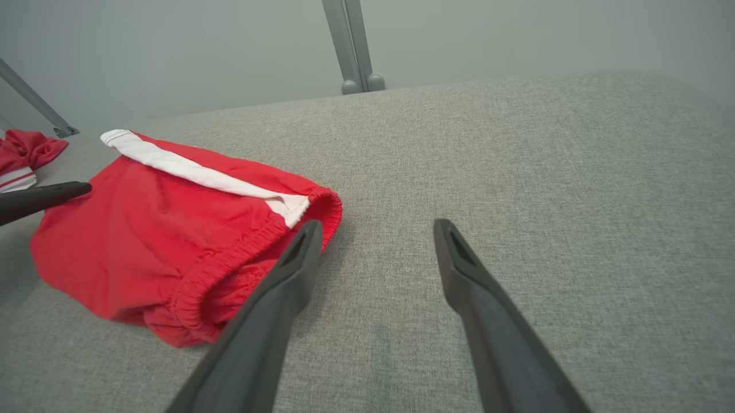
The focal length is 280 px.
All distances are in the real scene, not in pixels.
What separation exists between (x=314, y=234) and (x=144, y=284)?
133 millimetres

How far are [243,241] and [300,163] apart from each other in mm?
123

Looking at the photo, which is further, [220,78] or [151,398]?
[220,78]

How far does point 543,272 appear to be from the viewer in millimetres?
169

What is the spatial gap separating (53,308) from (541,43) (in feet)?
2.58

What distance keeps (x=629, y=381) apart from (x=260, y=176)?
239 millimetres

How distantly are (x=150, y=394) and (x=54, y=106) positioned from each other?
1.08 meters

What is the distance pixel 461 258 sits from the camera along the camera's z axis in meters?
0.09

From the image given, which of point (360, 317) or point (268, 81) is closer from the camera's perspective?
point (360, 317)

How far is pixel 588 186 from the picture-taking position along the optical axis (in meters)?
0.20

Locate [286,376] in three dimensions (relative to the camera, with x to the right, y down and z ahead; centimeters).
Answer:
(-4.5, 9.6, 15.6)

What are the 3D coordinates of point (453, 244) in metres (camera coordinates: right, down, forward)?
(0.029, 0.013, 0.095)

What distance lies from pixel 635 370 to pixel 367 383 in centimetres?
13.3

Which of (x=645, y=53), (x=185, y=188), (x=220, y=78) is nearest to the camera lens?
(x=185, y=188)

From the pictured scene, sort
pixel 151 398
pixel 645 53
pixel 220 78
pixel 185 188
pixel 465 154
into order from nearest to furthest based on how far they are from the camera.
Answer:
pixel 151 398, pixel 185 188, pixel 465 154, pixel 645 53, pixel 220 78

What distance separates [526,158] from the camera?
0.751ft

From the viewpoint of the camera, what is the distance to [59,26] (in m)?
0.60

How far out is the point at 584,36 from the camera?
1.698 feet

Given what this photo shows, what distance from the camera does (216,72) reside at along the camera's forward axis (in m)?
0.66

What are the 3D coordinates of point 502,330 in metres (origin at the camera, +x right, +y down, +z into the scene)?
(0.032, 0.030, 0.067)

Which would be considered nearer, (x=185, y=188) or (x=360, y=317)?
(x=360, y=317)

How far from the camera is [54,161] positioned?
0.40 m

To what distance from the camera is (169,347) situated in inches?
7.03
